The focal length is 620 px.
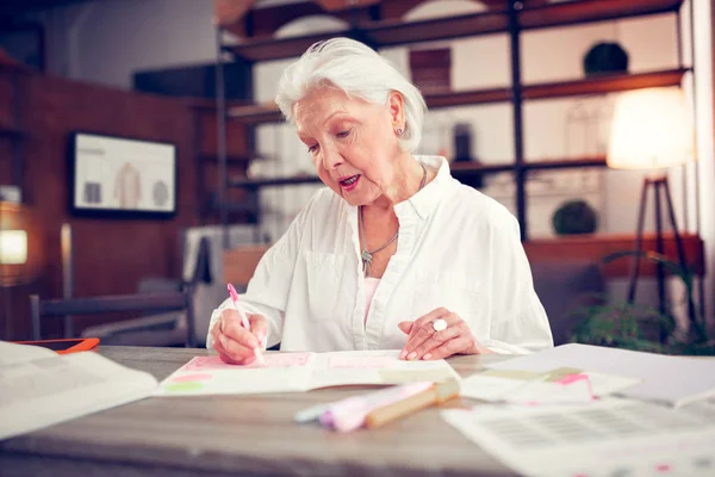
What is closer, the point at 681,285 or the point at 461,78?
the point at 681,285

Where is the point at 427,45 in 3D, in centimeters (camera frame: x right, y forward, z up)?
(78, 694, 216)

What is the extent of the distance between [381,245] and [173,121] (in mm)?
5385

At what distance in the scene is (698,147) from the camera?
3320mm

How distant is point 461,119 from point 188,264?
137 inches

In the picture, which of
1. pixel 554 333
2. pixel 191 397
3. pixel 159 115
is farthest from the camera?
pixel 159 115

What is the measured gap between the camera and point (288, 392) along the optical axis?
2.71ft

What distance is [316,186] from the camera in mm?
6664

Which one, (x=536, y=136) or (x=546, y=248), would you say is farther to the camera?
(x=536, y=136)

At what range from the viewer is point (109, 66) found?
298 inches

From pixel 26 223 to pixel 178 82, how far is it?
2.88 m

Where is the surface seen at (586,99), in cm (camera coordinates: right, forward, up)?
(232, 626, 141)

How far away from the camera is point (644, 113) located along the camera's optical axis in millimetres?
2824

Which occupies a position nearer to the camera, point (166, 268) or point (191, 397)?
point (191, 397)

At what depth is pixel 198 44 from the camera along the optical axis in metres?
7.50

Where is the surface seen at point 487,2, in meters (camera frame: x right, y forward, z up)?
(0.80, 3.80, 1.45)

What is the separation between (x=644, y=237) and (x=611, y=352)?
2.76 metres

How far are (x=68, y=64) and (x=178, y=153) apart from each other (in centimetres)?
241

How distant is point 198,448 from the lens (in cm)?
60

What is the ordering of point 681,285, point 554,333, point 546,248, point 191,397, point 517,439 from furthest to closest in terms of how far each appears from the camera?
point 681,285, point 546,248, point 554,333, point 191,397, point 517,439

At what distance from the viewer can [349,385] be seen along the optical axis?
2.77ft

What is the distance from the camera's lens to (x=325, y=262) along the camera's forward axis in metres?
1.51

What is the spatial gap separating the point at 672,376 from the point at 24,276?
5282mm
